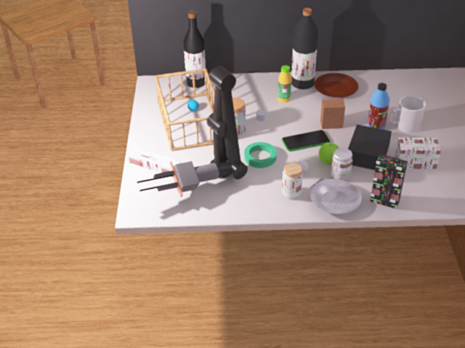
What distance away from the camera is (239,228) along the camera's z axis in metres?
2.067

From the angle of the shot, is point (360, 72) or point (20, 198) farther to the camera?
point (20, 198)

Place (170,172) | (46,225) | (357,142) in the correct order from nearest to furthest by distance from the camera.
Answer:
(170,172)
(357,142)
(46,225)

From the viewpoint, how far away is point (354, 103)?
2.515 meters

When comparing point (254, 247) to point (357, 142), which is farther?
point (254, 247)

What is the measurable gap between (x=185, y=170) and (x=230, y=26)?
0.767 m

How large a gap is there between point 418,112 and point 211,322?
3.887 feet

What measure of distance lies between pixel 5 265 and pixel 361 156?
1714mm

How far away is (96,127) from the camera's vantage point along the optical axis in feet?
12.412

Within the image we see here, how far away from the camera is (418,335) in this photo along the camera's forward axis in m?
2.720

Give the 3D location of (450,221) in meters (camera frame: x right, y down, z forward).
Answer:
(0.662, 0.145, 2.068)

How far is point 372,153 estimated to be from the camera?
7.225ft

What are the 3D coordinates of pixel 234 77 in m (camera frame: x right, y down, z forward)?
(0.005, -0.282, 1.992)

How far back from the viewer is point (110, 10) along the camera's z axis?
480.2 cm

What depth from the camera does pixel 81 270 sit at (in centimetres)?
300.3

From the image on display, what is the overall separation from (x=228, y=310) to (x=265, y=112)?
0.893 meters

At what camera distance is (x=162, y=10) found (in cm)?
255.5

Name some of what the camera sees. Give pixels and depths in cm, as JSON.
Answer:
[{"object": "bottle", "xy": [378, 107], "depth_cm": 231.8}]
